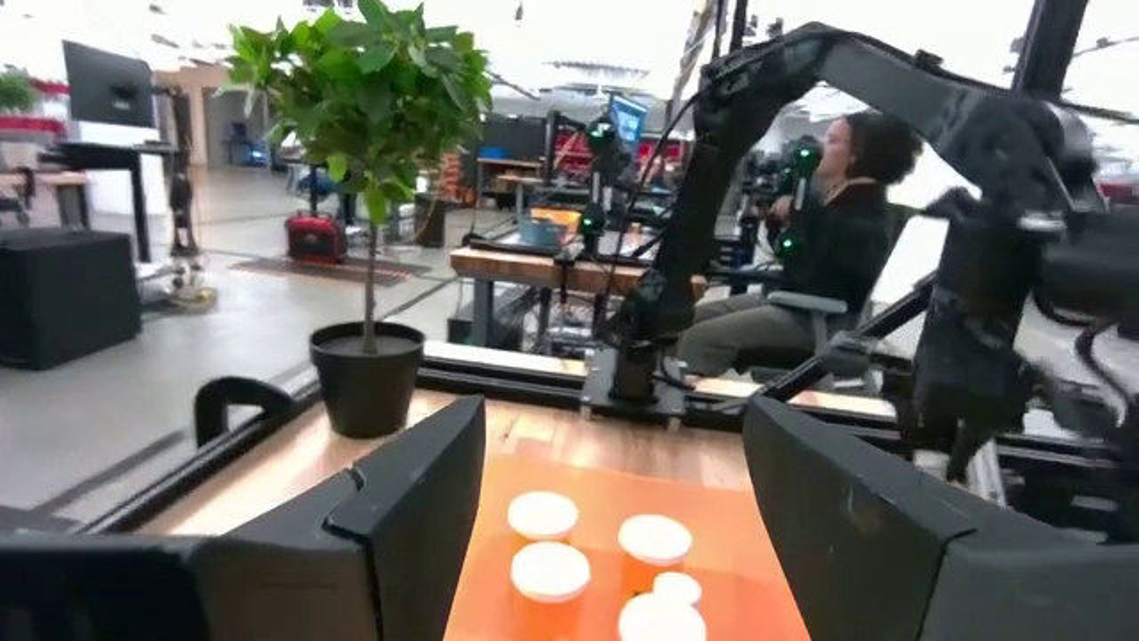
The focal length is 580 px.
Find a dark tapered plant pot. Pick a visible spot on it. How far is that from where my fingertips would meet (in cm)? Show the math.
Where the fingertips would meet: at (626, 425), depth ~ 11.0 cm
Dark tapered plant pot: at (365, 380), depth ~ 58.7 cm
Forward = object depth - fingertip depth = 58.7 - 11.0 = 47.7 cm
Right of the fingertips ~ -22.2 cm
Down from the fingertips ~ 3.7 cm
Straight-line distance = sqrt(forward**2 + right**2 + down**2) = sqrt(47.7**2 + (-22.2)**2 + 3.7**2) = 52.7 cm
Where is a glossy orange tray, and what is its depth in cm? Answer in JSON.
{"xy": [750, 611], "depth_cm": 41.8}
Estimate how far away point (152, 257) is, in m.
3.801
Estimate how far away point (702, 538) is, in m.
0.482
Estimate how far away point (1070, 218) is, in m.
0.371
